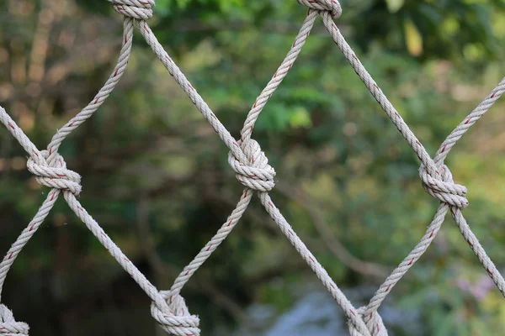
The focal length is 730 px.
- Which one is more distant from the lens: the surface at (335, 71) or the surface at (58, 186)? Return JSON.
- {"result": "surface at (335, 71)"}
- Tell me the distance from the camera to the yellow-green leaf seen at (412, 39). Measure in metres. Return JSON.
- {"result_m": 1.99}
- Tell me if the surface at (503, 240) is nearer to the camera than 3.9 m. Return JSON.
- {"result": true}
